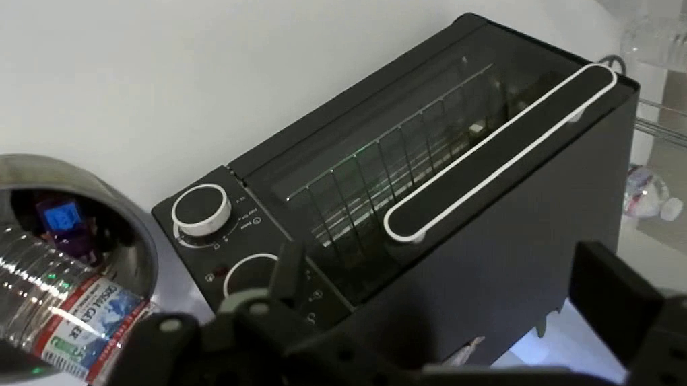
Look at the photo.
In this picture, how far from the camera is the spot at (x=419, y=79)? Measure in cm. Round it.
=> Maybe 45 cm.
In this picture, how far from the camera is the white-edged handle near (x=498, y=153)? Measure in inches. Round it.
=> It's roughly 14 in from the lens.
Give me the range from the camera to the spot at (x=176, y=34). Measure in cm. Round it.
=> Roughly 37 cm from the viewpoint.
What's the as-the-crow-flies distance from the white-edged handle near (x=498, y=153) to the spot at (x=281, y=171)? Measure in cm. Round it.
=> Estimated: 17 cm.
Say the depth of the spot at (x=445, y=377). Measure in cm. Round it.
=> 9 cm from the camera.
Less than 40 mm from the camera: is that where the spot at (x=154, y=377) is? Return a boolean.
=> false
